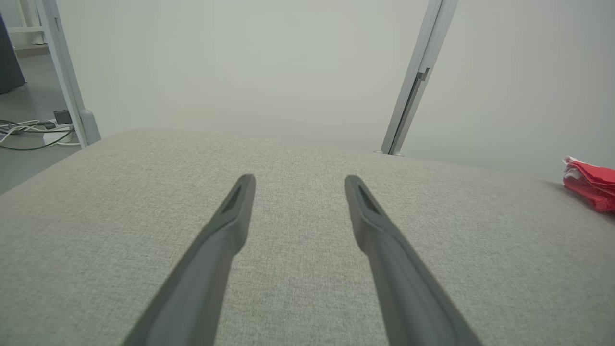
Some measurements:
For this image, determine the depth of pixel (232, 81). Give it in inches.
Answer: Somewhere near 27.8 inches.
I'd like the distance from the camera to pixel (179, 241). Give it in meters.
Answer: I'd estimate 0.219 meters.
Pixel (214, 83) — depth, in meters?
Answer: I'd say 0.712 meters.
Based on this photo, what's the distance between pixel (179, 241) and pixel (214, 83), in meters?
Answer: Around 0.607 meters, point to point.
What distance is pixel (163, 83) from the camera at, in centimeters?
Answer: I'd estimate 72.7 centimeters.
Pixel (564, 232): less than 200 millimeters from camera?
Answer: No.
